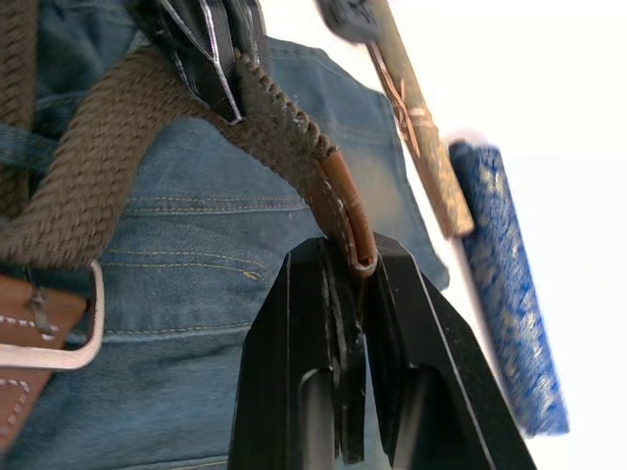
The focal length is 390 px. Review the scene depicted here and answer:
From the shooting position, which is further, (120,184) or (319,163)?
(120,184)

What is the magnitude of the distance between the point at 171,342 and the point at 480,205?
482 mm

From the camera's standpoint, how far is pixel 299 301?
2.59 inches

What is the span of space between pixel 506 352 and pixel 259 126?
52.1 centimetres

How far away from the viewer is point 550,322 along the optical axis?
1.736ft

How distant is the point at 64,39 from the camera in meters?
0.181

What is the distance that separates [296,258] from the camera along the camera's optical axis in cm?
7.4

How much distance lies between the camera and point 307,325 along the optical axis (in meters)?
0.062

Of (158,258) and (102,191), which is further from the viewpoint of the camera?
(158,258)

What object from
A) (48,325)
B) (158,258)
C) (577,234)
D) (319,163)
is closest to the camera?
(319,163)

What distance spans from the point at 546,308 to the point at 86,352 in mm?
574

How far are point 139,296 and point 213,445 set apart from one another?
80 millimetres

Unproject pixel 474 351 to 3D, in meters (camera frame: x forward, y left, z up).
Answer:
(0.062, -0.026, -0.019)

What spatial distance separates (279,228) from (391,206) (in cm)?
19.8

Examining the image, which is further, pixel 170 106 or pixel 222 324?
pixel 222 324

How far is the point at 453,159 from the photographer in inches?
23.16

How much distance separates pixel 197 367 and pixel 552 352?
51.3 centimetres

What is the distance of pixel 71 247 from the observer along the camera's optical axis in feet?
0.384

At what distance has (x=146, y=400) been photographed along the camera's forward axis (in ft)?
0.546

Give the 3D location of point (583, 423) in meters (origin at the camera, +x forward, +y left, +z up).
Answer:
(0.494, -0.348, -0.250)

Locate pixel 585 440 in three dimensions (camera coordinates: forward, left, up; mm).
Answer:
(491, -348, -270)

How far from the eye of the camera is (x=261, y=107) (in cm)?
9.9

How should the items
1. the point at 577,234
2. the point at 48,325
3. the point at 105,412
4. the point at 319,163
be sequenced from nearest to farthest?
the point at 319,163
the point at 48,325
the point at 105,412
the point at 577,234
